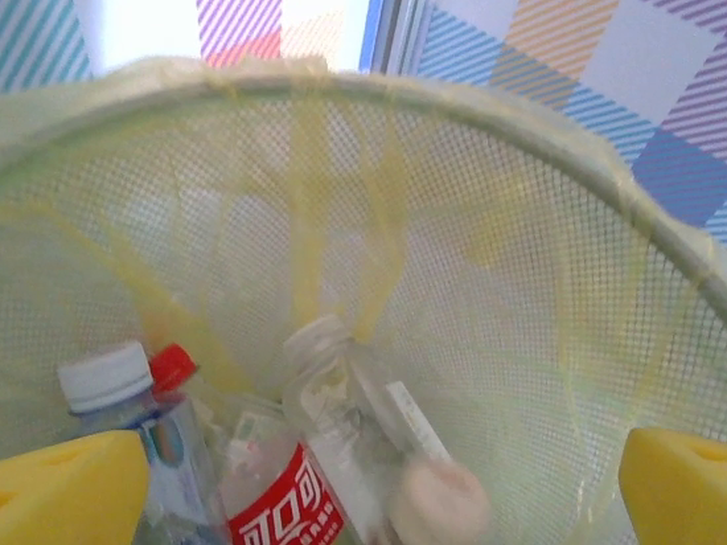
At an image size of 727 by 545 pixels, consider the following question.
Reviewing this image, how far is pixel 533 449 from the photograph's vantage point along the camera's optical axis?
0.267 m

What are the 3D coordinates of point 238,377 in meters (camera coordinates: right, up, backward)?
(-0.080, -0.067, -0.336)

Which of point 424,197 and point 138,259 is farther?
point 424,197

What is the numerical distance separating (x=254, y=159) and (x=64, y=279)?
0.090 metres

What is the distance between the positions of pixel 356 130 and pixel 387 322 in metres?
0.125

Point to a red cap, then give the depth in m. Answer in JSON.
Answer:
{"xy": [172, 369], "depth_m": 0.260}

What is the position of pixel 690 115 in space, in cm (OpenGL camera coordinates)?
(29.3, 14.0, -44.9)

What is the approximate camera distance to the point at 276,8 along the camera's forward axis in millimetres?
440

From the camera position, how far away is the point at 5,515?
6.4 centimetres

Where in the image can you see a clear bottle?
(346, 390)

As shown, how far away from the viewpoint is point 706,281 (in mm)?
181

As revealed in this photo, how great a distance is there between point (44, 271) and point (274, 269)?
117 mm

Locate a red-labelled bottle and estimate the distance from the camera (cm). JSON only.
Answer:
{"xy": [279, 517], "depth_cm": 25.3}

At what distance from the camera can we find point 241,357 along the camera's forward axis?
0.327 m

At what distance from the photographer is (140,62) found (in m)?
0.189

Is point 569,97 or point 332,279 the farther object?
point 569,97

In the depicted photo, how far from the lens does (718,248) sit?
187 millimetres

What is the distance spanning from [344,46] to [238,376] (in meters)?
0.376

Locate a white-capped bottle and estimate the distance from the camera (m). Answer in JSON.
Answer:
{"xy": [109, 378], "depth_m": 0.206}

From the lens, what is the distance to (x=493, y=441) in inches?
11.74

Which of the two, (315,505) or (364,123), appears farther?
(315,505)
